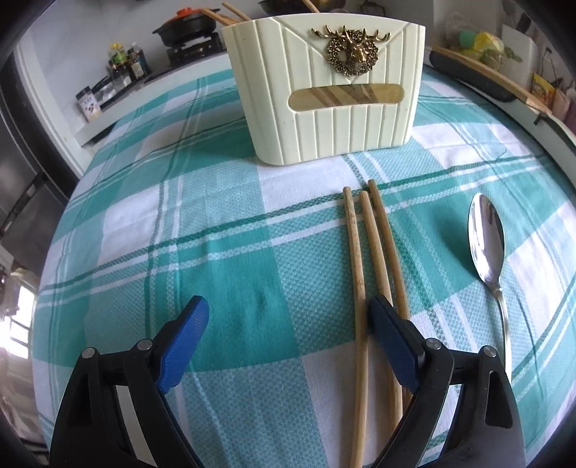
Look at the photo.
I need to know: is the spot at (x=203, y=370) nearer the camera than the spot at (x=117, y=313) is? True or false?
True.
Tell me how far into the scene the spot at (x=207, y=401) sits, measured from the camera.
9.4 centimetres.
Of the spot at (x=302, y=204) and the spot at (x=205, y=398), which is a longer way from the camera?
The spot at (x=302, y=204).
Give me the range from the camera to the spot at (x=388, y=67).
11.6 centimetres.
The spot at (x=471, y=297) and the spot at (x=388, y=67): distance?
17.2 centimetres.
